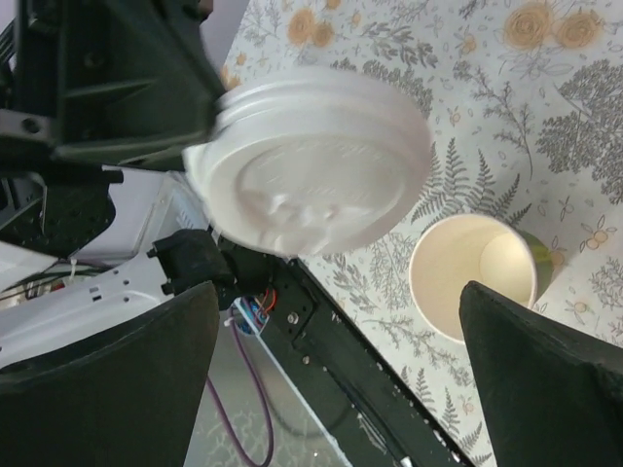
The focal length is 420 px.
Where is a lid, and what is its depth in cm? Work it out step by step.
Location: (313, 161)
Endpoints: (198, 193), (427, 129)
Span in pixels = √((427 - 198)² + (193 - 129)²) = 238 px
Actual span ≈ 8.0 cm
Distance from the camera = focal length · actual span / span in pixels = 420 · 8.0 / 238 = 14.1 cm
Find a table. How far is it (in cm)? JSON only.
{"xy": [605, 146], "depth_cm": 32.3}
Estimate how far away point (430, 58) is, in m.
0.414
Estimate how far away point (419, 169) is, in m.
0.143
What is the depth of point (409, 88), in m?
0.430
